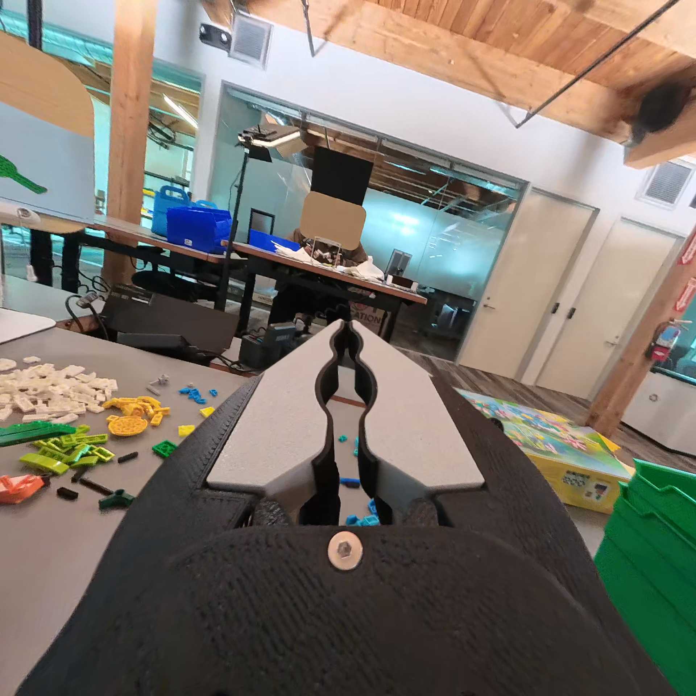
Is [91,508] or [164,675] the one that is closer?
[164,675]

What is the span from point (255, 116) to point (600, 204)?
4382 millimetres

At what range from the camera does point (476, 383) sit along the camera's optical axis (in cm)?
357.7

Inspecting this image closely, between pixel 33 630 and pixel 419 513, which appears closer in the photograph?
pixel 419 513

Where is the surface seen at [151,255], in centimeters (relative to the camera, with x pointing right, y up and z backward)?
(-113.2, 53.6, -168.4)

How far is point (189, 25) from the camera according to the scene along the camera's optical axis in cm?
305.6

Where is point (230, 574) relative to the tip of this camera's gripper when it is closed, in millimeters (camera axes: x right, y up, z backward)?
(-19, -50, 106)

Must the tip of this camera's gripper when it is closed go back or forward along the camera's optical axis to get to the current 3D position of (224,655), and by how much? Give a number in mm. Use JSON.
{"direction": "back", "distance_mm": 114}

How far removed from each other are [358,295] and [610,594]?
1605mm

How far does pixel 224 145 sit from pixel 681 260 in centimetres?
484.8

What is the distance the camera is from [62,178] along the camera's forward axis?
42.2 cm

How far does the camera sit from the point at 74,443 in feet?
0.854

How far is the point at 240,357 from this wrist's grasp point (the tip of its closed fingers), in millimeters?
426

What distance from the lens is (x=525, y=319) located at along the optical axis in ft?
13.321

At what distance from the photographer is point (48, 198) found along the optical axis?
16.26 inches

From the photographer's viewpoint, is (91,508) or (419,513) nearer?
(419,513)

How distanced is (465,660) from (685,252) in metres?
4.007

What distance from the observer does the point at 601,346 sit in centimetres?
415.1

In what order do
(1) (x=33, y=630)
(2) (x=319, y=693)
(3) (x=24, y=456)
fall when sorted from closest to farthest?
1. (2) (x=319, y=693)
2. (1) (x=33, y=630)
3. (3) (x=24, y=456)

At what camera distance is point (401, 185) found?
364.8 cm

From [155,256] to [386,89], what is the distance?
320.8 cm

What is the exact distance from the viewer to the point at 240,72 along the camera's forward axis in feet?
10.477

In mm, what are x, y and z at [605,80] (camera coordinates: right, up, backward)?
(2716, 2819, -3075)

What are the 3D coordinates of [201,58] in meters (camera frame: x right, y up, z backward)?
(-1.577, 3.120, -3.147)

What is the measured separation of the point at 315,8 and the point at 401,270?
2.902 metres

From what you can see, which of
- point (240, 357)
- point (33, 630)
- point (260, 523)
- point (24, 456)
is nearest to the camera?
point (260, 523)

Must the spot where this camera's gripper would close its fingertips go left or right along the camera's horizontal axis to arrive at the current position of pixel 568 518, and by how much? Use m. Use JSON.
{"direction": "right", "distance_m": 0.044}
